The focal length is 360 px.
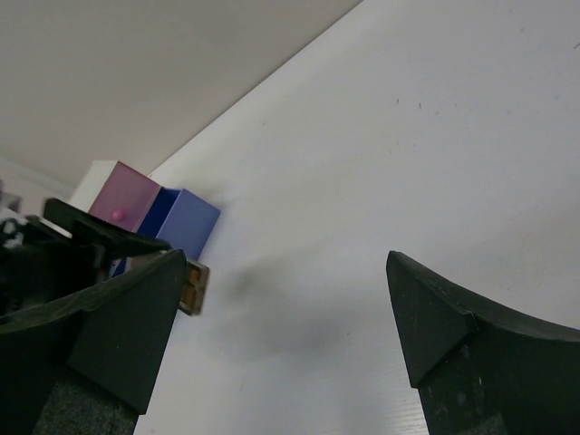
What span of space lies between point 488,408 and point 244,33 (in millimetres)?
731

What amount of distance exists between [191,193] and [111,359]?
488mm

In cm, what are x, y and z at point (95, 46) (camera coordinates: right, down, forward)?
(-39.0, -32.4, 67.6)

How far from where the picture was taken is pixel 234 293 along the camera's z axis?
474mm

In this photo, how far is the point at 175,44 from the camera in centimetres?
68.4

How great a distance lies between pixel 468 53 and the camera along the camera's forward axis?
402mm

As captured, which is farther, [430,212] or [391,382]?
[430,212]

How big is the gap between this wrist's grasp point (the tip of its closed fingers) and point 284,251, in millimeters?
299

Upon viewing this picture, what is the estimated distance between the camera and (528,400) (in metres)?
0.060

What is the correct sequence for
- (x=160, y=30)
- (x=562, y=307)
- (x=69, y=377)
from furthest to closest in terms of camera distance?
(x=160, y=30) → (x=562, y=307) → (x=69, y=377)

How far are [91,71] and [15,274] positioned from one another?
0.602 m

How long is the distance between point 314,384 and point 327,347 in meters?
0.035

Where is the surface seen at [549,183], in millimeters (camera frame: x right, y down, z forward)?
(200, -25, 279)

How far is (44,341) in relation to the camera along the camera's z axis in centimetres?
6.9

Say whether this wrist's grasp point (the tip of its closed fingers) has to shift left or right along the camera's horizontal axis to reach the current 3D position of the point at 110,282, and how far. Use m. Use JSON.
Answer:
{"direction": "left", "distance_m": 0.050}

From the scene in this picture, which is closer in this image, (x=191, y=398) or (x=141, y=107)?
(x=191, y=398)

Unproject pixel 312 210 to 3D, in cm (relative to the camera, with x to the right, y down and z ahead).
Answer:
(1.8, -0.5, 44.8)

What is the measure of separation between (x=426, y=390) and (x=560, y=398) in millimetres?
54

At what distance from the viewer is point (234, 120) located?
74.4cm

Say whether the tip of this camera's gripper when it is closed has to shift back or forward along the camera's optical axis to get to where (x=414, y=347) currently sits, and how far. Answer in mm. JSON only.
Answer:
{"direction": "back", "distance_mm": 34}

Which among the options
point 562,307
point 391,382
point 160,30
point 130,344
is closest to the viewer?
point 130,344

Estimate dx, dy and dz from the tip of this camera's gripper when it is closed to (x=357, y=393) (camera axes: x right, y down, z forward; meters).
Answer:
(0.057, 0.134, 0.153)

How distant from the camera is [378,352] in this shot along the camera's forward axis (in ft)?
1.008

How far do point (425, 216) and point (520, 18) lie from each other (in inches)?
9.64

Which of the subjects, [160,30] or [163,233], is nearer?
[163,233]

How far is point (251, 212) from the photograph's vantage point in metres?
0.538

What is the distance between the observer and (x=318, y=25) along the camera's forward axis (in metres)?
0.671
